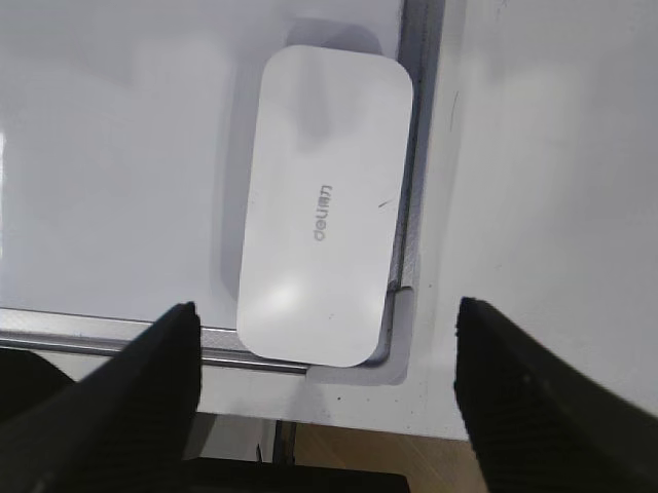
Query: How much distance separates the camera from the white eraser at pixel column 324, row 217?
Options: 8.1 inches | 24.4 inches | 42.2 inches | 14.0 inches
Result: 8.1 inches
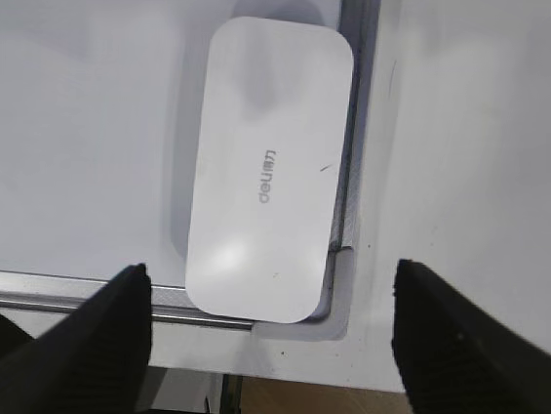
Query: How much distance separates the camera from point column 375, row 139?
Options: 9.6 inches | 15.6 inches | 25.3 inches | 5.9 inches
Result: 9.6 inches
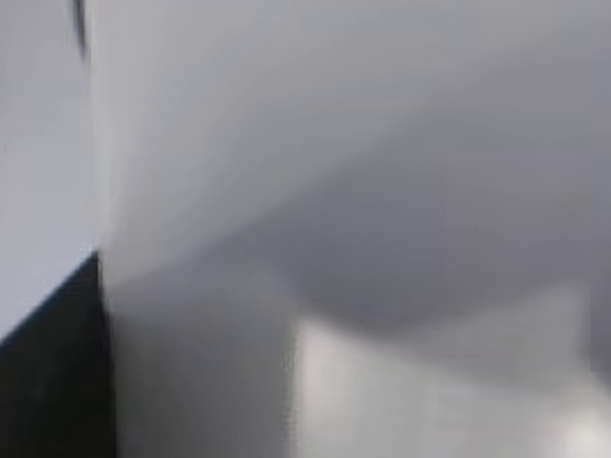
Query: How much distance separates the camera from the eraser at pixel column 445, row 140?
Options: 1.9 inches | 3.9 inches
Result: 3.9 inches
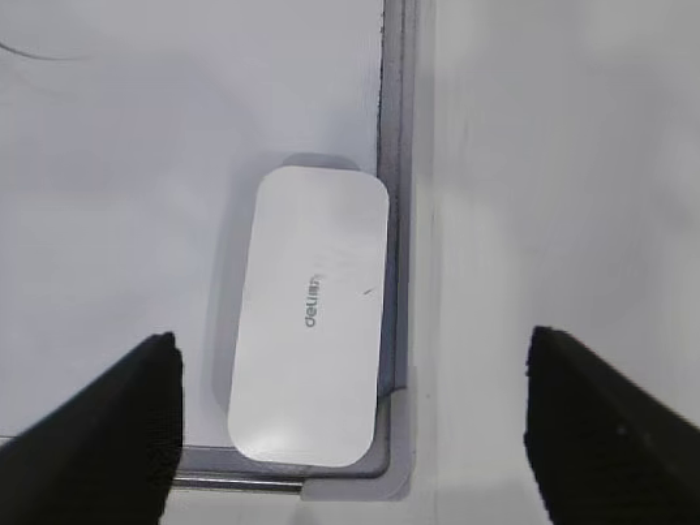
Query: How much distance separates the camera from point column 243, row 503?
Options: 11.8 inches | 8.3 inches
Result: 11.8 inches
